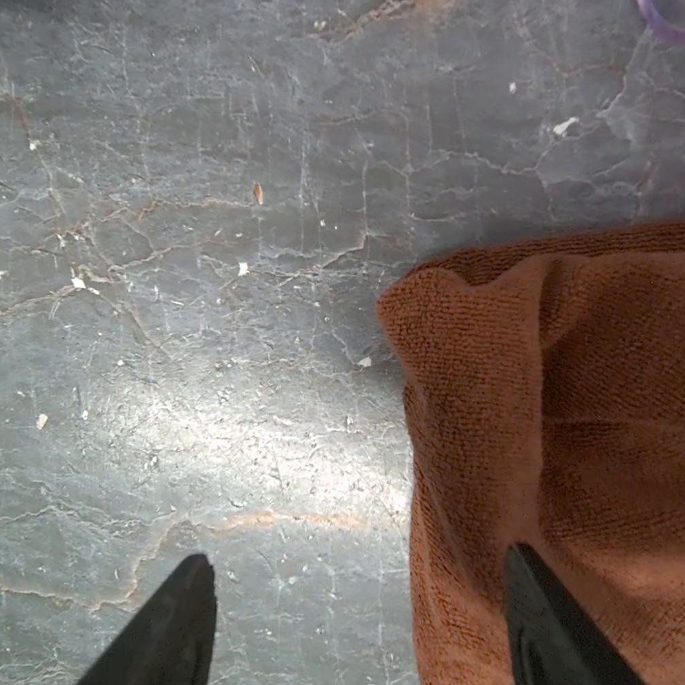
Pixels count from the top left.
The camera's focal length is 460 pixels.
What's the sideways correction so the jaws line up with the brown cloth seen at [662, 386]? 7.1 centimeters right.
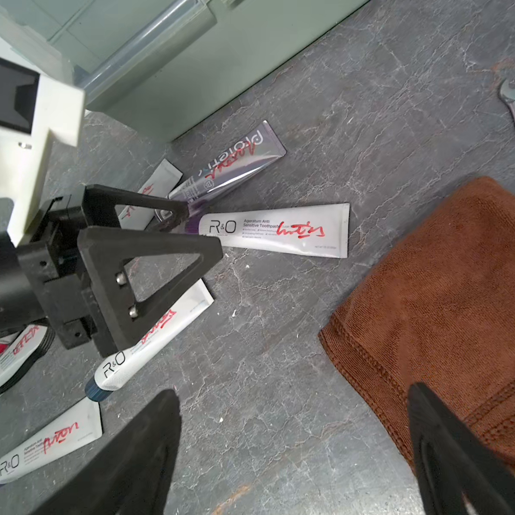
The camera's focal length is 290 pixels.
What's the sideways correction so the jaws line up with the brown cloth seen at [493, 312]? 14.1 centimeters right.
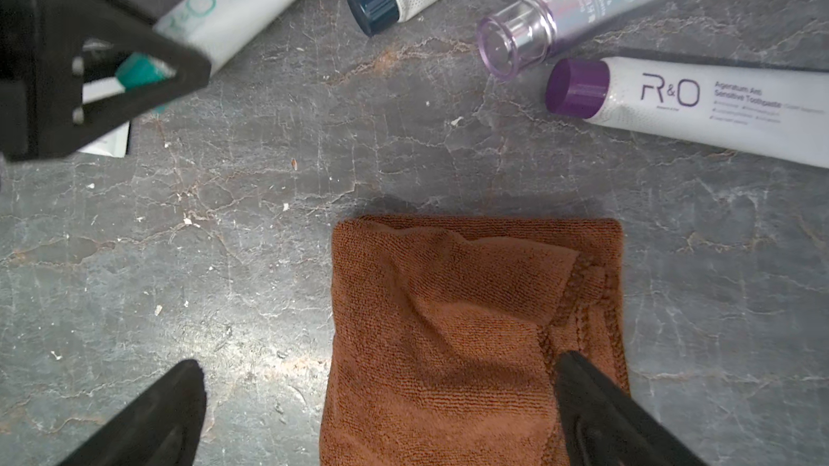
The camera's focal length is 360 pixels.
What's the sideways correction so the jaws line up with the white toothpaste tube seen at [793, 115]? 21.1 centimeters right.
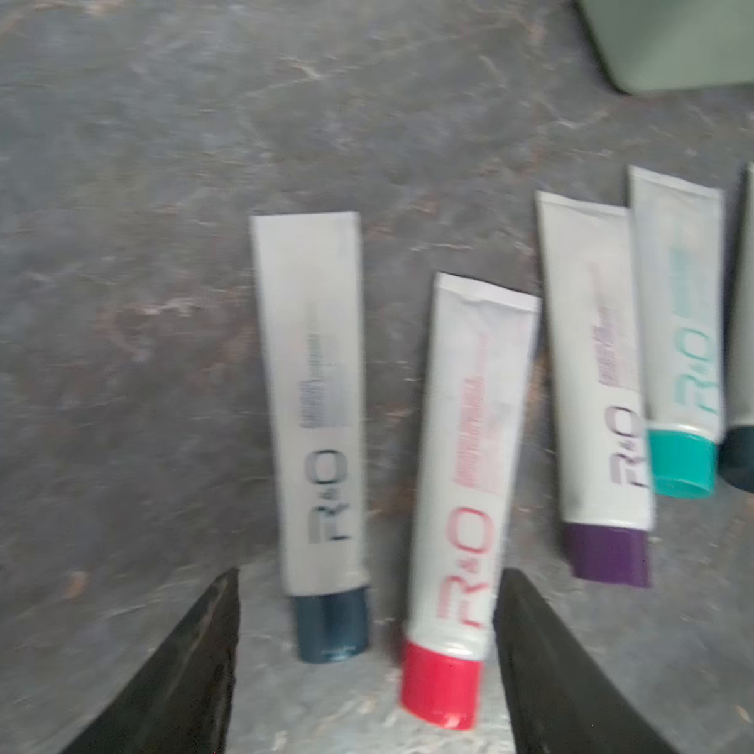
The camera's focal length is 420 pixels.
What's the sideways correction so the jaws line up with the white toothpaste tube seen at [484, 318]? 5.6 centimeters right.
